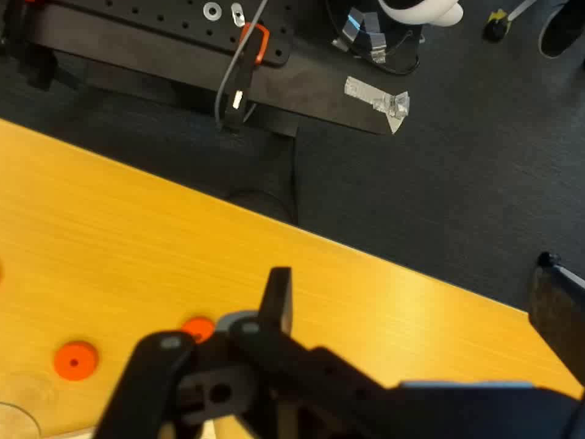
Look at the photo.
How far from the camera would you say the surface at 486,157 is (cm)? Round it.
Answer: 156 centimeters
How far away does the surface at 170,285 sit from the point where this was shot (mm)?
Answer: 451 millimeters
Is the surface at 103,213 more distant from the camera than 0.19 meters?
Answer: Yep
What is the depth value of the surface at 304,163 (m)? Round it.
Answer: 1.48 meters
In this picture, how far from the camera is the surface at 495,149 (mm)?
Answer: 1557 millimeters
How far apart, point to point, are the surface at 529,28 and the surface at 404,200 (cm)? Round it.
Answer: 77 centimeters
